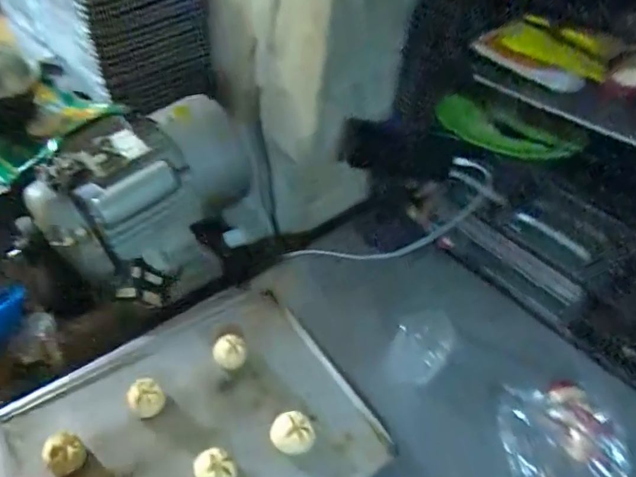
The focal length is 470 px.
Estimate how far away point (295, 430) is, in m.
0.614
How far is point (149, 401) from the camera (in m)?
0.644
